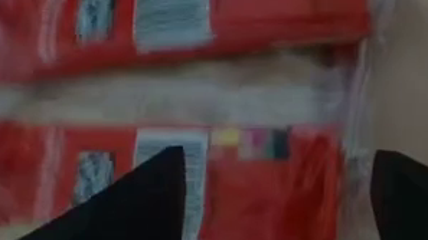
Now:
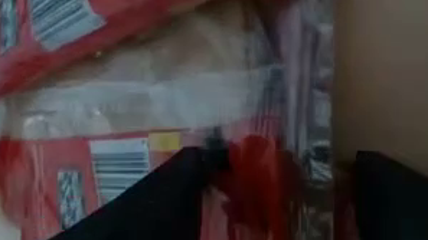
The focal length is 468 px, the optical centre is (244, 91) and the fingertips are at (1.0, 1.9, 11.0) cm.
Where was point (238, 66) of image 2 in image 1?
[317, 88]
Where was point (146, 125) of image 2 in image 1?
[213, 120]
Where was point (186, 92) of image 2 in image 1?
[263, 100]
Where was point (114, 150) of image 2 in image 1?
[166, 138]
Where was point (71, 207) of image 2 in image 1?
[90, 187]
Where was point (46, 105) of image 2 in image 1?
[88, 95]
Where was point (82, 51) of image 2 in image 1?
[172, 58]
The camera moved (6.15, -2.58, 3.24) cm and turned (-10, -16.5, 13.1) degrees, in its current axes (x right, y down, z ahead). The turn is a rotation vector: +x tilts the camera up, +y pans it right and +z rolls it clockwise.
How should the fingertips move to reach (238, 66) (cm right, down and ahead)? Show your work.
In image 1: (317, 88)
Lens distortion: small
With the camera's turn undone = (317, 88) rotated by (10, 16.5, -13.1) degrees = (455, -34)
Shift in x = 455 - 238 = 217 px
Pixels from centre = 455 - 244 = 211 px
Depth = (focal length · move right - pixels from centre · move ahead) / shift = (468 · 6.15 - 211 · 3.24) / 217 = (2878.2 - 683.64) / 217 = 2194.56 / 217 = 10.1 cm
Right of the camera = (x - centre x) · depth / focal length = (238 - 244) · 10.1 / 468 = -0.1 cm
Down from the camera = (y - centre y) · depth / focal length = (66 - 91) · 10.1 / 468 = -0.5 cm
Offset = (right, down, depth) - fingertips = (-0.1, -0.5, 10.1) - (1.0, 1.9, 11.0) = (-1.1, -2.4, -0.9) cm
Between the fingers? no
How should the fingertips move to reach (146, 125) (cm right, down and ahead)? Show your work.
In image 1: (213, 120)
Lens distortion: small
With the camera's turn undone = (213, 120) rotated by (10, 16.5, -13.1) degrees = (347, 29)
Shift in x = 347 - 146 = 201 px
Pixels from centre = 347 - 244 = 103 px
Depth = (focal length · move right - pixels from centre · move ahead) / shift = (468 · 6.15 - 103 · 3.24) / 201 = (2878.2 - 333.72) / 201 = 2544.48 / 201 = 12.7 cm
Right of the camera = (x - centre x) · depth / focal length = (146 - 244) · 12.7 / 468 = -2.7 cm
Down from the camera = (y - centre y) · depth / focal length = (125 - 91) · 12.7 / 468 = 0.9 cm
Offset = (right, down, depth) - fingertips = (-2.7, 0.9, 12.7) - (1.0, 1.9, 11.0) = (-3.7, -1.0, 1.7) cm
Between the fingers? no
